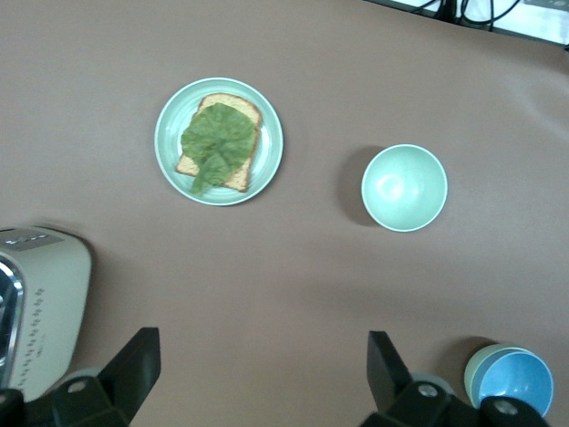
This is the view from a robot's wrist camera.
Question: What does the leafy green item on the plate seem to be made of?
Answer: Soft plastic or fabric, or real leaf

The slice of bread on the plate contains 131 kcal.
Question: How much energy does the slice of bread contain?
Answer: The slice of bread contains 131 kcal.

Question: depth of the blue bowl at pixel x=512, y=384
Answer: 59.8 centimeters

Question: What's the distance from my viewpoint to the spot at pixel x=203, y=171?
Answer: 54.6 centimeters

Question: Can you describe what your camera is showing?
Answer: The picture looks down on a grey-brown tabletop with a leaf-topped slice of bread on a pale green plate, some bowls to the right, a pale appliance at the left edge and black gripper fingers at the bottom.

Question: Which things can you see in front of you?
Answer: I can see a plate with bread and a green leaf on it, a few bowls, part of a pale appliance, some cables and my black gripper fingers.

